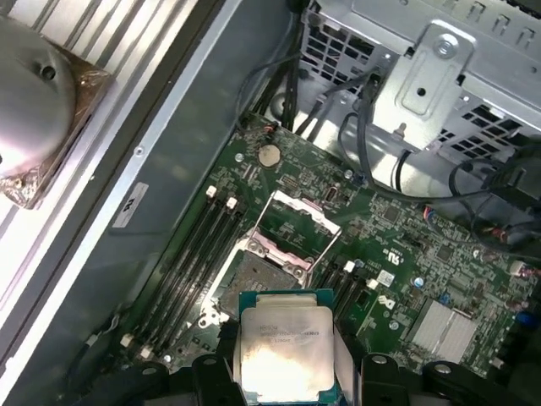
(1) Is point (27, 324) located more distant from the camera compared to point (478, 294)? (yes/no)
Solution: No.
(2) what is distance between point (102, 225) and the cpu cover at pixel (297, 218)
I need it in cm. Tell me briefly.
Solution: About 18.0 centimeters.
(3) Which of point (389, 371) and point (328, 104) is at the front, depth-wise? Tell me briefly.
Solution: That would be point (389, 371).
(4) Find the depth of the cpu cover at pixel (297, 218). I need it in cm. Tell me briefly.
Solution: Roughly 30.4 centimeters.
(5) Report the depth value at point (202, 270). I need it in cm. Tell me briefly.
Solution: The camera is 30.2 centimeters from point (202, 270).
